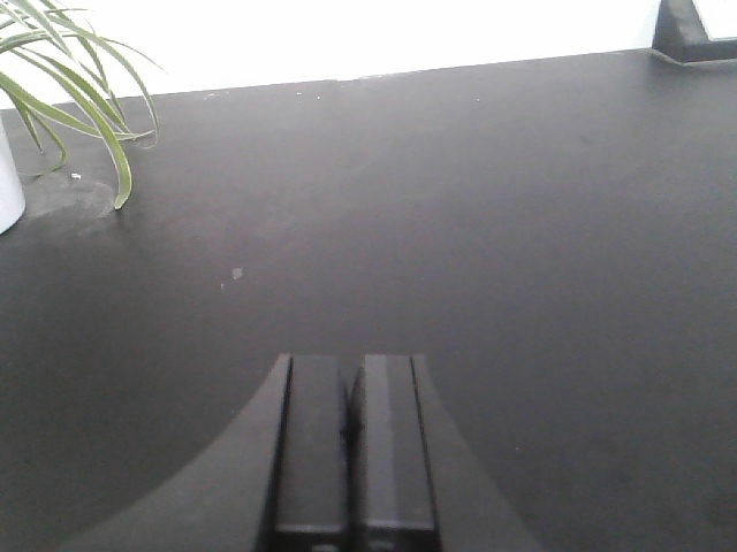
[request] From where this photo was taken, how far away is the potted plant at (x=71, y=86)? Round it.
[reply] ~54 cm
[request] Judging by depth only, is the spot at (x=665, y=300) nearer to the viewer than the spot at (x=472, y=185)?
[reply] yes
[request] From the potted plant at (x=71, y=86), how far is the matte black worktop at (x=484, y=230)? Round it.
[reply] ~40 cm
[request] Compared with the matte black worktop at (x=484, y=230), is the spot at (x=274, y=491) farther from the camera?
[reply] no
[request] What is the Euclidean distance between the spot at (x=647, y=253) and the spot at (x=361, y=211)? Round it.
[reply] ~21 cm
